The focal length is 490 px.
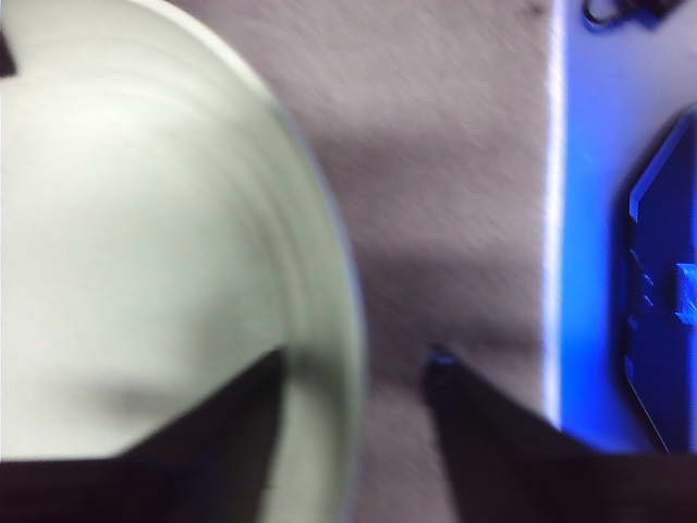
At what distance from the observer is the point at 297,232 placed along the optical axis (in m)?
0.139

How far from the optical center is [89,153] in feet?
0.499

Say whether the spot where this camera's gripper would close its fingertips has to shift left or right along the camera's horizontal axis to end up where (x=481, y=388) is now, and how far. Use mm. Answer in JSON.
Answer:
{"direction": "right", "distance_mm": 26}

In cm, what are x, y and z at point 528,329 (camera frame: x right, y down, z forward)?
(6.3, 2.5, 18.2)

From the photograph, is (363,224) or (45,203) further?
(363,224)

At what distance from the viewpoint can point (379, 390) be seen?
197 mm

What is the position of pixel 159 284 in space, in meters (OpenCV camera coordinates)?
(-0.060, 0.007, 0.152)

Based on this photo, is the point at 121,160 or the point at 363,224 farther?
the point at 363,224

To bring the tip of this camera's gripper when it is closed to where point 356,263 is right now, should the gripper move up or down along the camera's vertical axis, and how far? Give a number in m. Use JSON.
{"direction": "up", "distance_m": 0.027}

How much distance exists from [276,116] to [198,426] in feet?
0.265

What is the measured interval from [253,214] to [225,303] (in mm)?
28

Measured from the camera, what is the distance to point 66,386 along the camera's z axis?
15.7cm

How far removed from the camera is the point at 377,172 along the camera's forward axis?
0.651ft

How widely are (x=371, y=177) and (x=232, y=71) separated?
81 mm

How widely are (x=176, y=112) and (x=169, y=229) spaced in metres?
0.034

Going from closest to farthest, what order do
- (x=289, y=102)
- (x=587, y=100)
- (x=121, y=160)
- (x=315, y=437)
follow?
(x=315, y=437) < (x=121, y=160) < (x=587, y=100) < (x=289, y=102)

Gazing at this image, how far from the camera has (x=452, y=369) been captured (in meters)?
0.114

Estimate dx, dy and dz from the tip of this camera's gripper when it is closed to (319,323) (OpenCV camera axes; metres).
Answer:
(-0.010, -0.010, 0.002)

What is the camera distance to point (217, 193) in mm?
148

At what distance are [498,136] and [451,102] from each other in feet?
0.073

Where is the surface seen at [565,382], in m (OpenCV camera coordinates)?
(0.078, 0.045, 0.187)

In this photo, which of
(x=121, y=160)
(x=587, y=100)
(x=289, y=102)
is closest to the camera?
(x=121, y=160)

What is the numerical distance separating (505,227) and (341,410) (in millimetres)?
98

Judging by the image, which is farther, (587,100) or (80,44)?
(587,100)

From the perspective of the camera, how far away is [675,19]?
17.1 centimetres

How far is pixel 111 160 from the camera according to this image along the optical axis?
0.152 meters

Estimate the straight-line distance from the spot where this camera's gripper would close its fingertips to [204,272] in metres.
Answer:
0.054
